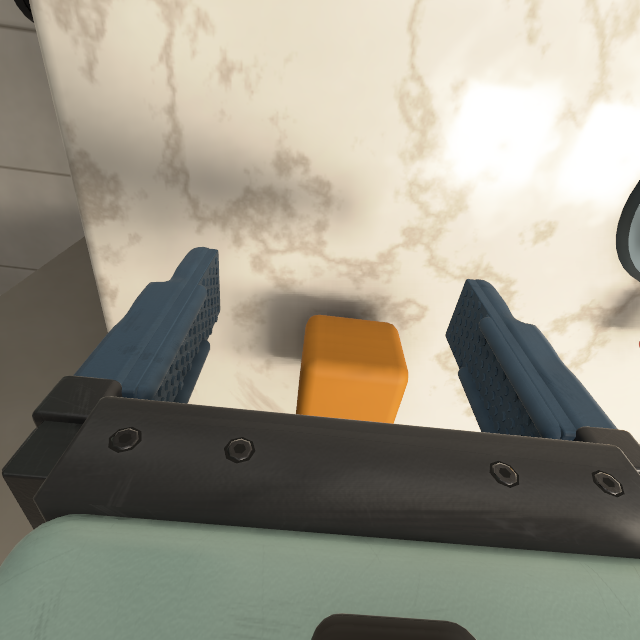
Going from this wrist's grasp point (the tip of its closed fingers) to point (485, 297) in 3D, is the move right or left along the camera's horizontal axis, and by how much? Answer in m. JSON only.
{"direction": "right", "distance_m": 0.051}

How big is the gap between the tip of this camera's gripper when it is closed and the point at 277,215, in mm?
99

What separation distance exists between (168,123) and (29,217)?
1133 millimetres

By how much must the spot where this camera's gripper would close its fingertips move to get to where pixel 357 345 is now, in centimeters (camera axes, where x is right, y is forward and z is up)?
(1.4, 6.6, -2.5)

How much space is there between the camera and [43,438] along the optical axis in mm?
69

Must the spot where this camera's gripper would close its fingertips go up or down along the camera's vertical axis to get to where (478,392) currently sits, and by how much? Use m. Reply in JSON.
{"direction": "down", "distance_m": 0.034}

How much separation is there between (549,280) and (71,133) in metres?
0.30

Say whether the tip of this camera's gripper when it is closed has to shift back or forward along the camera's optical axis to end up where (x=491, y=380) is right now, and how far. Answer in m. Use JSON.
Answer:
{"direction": "back", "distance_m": 0.034}

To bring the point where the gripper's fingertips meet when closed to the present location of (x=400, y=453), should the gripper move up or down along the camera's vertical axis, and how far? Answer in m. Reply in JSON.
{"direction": "down", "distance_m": 0.032}

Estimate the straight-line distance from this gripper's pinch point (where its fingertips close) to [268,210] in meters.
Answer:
0.10

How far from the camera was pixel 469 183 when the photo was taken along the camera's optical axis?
0.22 metres

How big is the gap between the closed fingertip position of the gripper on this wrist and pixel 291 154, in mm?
102

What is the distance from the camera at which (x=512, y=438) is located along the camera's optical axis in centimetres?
6.9

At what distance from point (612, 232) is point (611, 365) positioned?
11.4 cm

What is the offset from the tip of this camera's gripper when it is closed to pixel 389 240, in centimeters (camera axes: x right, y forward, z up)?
(3.6, 8.4, 3.9)

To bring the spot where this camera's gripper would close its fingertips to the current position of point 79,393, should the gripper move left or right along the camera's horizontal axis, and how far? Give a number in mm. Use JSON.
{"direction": "left", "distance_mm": 56}

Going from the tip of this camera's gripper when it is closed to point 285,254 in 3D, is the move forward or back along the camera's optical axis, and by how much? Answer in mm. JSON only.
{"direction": "forward", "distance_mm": 91}

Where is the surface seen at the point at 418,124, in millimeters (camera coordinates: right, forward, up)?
(52, 201, 103)

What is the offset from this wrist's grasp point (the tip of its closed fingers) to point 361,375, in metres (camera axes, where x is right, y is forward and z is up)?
(0.015, 0.051, -0.040)

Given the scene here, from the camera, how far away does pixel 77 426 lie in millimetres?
72
